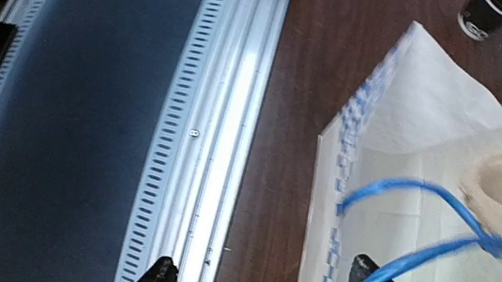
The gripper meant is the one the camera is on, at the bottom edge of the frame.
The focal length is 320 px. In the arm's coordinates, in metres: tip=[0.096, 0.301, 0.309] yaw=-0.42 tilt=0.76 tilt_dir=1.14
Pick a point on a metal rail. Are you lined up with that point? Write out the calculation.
Metal rail: pixel (225, 107)
Spot straight below the gripper: (261, 232)
Offset right in the picture ≈ -0.046 m
Offset up in the picture ≈ 0.165 m
Picture right, in the arm's axes = (cos(yaw), sin(yaw)) = (cos(-0.42), sin(-0.42)) = (0.913, -0.408)
Picture up, in the arm's axes = (-sin(yaw), cos(yaw)) = (0.408, 0.913)
Move = offset right × picture right + offset up × picture up = -0.046 × (0.913, -0.408) + 0.165 × (0.408, 0.913) = (0.025, 0.169) m
Target = tip + move = (0.096, 0.301) + (0.025, 0.169) = (0.121, 0.470) m
Length of the move = √(0.025² + 0.169²) = 0.171 m
Lined up (within 0.02 m)? 0.171 ≥ 0.02, so no
